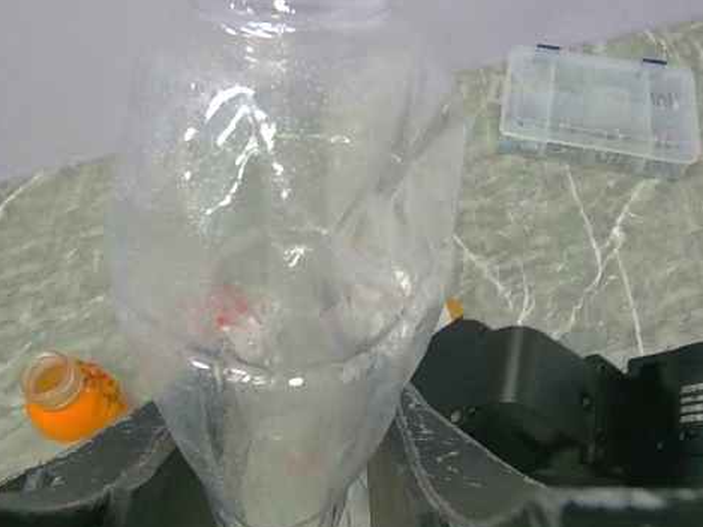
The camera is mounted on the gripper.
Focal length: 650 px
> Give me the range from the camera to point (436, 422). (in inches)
4.0 in
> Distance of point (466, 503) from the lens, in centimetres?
6.9 cm
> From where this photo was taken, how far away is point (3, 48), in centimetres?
58.4 cm
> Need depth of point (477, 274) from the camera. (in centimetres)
63.2 cm
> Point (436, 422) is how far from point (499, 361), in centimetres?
15.7 cm
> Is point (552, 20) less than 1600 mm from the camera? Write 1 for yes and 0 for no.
1
